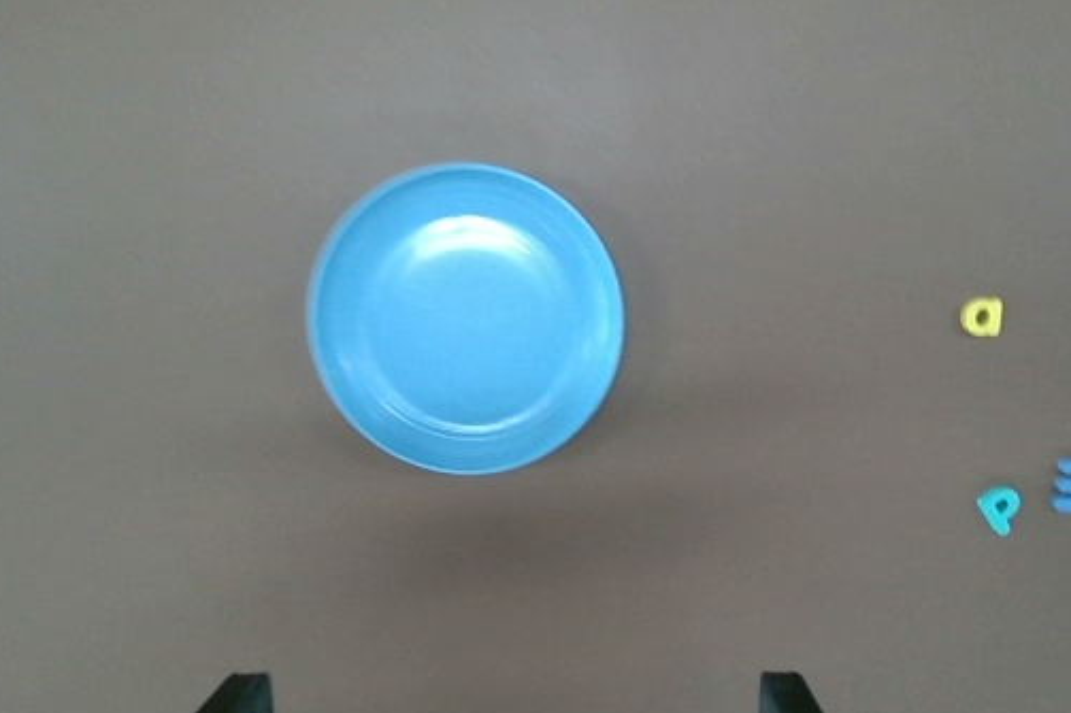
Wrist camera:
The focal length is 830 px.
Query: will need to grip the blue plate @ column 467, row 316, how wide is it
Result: 197 mm
